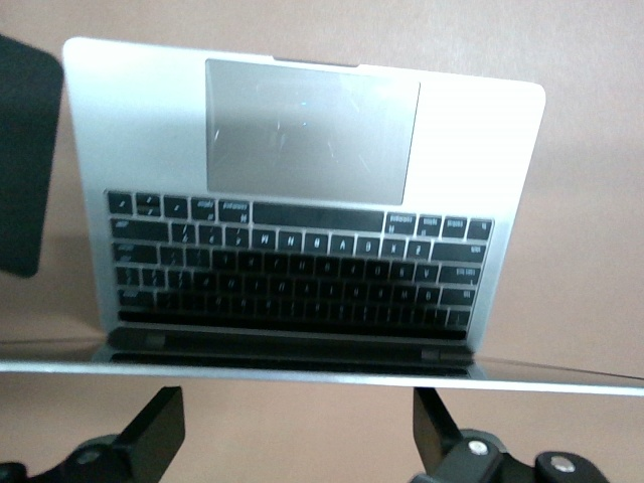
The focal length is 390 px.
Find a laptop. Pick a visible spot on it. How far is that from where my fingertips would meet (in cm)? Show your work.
Where the fingertips would meet: at (300, 393), depth ≈ 16.4 cm
Laptop: at (294, 213), depth ≈ 27.4 cm
Forward = object depth - fingertip depth = 27.4 - 16.4 = 11.0 cm
Right of the fingertips ≈ -1.1 cm
Down from the fingertips ≈ -8.5 cm
Distance = √(forward² + right² + down²) = √(11.0² + (-1.1)² + (-8.5)²) = 13.9 cm
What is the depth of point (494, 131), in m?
0.26
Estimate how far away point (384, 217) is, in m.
0.28
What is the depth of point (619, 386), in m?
0.35
